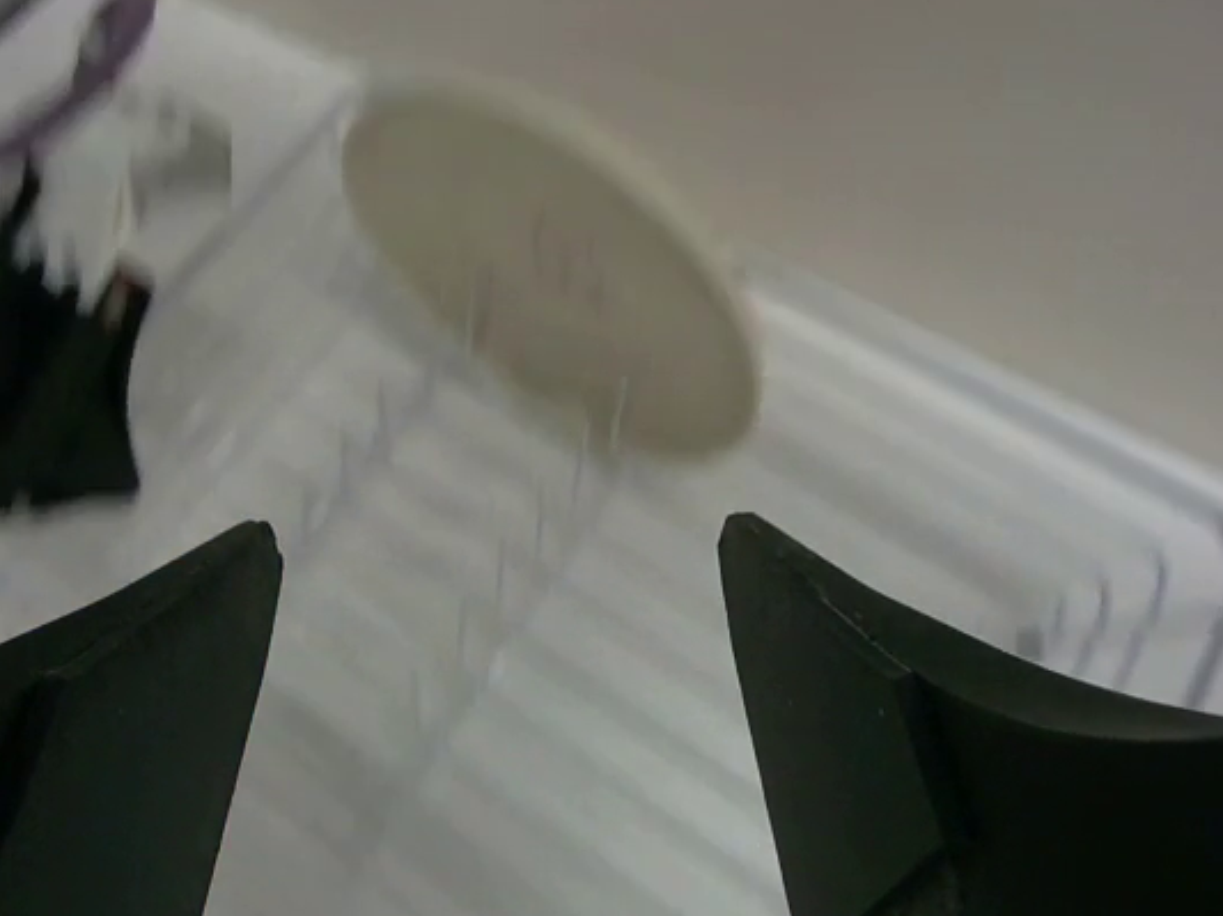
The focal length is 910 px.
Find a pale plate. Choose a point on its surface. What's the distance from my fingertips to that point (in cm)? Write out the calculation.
Where the fingertips would meet: pixel (498, 537), depth ≈ 14.9 cm
Pale plate: pixel (549, 265), depth ≈ 35.4 cm
Ahead = object depth - fingertip depth = 35.4 - 14.9 = 20.5 cm
Right of the fingertips ≈ 1.3 cm
Down from the fingertips ≈ -7.9 cm
Total distance = √(ahead² + right² + down²) = √(20.5² + 1.3² + (-7.9)²) = 22.0 cm
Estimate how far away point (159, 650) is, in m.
0.10
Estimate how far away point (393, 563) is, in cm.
42.5
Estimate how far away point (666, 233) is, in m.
0.29
